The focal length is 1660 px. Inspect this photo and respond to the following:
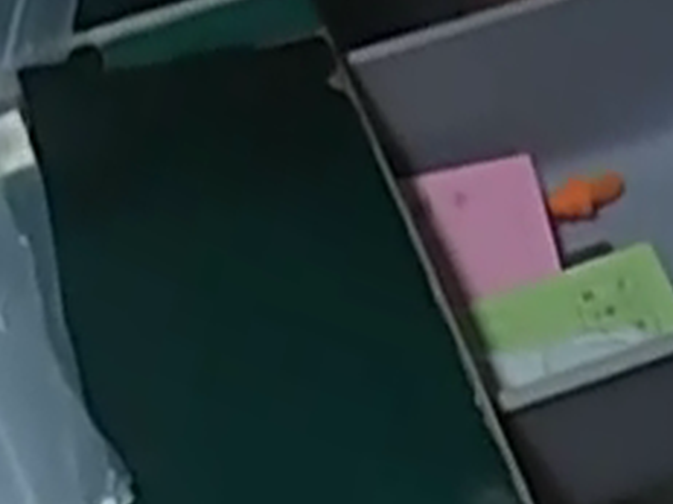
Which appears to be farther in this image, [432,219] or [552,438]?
[432,219]

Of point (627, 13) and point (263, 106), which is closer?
point (263, 106)

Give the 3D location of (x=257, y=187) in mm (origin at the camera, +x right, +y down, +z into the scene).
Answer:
(-18, -16, 411)

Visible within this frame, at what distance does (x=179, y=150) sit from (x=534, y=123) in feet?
0.43

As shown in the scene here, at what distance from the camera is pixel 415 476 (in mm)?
342

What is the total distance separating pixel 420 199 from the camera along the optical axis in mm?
510

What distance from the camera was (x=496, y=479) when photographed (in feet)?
1.12

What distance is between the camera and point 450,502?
0.34m

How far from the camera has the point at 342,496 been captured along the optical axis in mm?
337

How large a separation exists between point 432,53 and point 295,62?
0.06 metres

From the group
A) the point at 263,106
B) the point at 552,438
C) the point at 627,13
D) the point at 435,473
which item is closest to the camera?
the point at 435,473

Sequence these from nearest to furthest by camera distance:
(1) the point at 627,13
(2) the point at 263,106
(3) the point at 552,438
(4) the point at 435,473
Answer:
(4) the point at 435,473, (3) the point at 552,438, (2) the point at 263,106, (1) the point at 627,13

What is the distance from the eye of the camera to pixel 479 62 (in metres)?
0.50

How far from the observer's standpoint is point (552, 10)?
488 mm

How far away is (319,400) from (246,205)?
0.230 ft

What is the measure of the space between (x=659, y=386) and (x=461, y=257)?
0.14m

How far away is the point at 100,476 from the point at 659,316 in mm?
184

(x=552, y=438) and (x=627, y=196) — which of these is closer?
(x=552, y=438)

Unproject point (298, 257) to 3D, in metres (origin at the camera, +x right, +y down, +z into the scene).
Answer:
(-0.008, 0.001, 0.393)

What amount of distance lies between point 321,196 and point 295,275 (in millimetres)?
29

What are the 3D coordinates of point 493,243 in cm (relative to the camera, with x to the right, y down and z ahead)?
(4.9, -0.3, 51.9)

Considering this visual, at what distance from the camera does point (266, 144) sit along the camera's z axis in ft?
1.40

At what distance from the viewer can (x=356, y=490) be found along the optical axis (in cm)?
33.8
